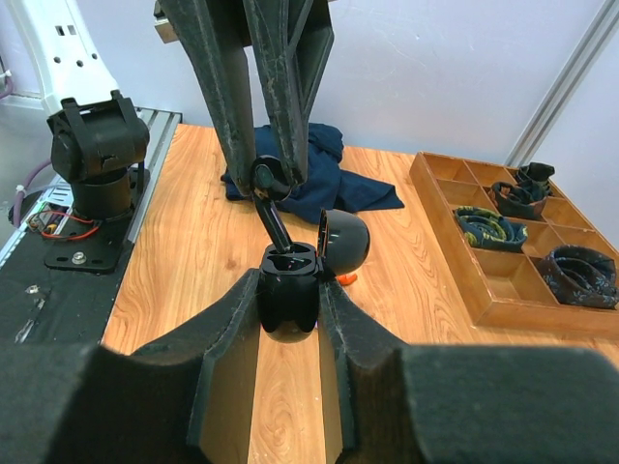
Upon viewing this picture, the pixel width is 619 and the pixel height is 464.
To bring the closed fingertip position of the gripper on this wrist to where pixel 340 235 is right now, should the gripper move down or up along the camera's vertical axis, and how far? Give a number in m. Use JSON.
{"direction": "up", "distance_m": 0.018}

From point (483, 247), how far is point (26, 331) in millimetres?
524

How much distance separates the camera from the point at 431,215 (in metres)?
0.60

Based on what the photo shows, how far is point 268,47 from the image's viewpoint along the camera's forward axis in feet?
0.35

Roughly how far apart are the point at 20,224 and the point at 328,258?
466 millimetres

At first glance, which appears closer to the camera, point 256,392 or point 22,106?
point 256,392

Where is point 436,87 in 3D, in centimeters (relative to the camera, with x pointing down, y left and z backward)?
(-27.5, -25.2, -72.4)

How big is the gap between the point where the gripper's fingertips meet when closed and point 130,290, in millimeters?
313

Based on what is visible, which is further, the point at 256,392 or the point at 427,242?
the point at 427,242

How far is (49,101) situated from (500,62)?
73.1 centimetres

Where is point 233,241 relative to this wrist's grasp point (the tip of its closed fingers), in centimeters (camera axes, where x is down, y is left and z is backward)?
(-0.4, 8.8, -33.8)

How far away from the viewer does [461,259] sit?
501 millimetres

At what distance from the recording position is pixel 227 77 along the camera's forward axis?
0.371 ft

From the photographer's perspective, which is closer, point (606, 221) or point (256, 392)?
point (256, 392)

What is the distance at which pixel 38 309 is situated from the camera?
1.175ft

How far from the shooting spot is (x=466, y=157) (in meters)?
0.83

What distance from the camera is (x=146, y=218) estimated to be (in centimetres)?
48.7

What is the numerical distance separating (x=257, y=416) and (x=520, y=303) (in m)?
0.32

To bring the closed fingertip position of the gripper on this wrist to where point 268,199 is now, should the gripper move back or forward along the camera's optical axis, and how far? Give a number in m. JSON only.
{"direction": "back", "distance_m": 0.024}

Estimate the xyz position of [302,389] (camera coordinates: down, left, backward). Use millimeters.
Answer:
(151, 4, -354)

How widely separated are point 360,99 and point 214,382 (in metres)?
0.72

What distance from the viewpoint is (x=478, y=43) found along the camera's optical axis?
677 mm

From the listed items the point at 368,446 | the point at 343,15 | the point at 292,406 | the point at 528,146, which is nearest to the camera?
the point at 368,446

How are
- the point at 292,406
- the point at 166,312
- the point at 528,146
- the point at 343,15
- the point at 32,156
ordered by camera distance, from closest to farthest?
the point at 292,406
the point at 166,312
the point at 32,156
the point at 343,15
the point at 528,146

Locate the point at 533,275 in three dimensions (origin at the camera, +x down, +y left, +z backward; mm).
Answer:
(61, -296, -487)

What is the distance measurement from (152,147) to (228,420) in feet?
2.00

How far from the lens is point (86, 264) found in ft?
1.32
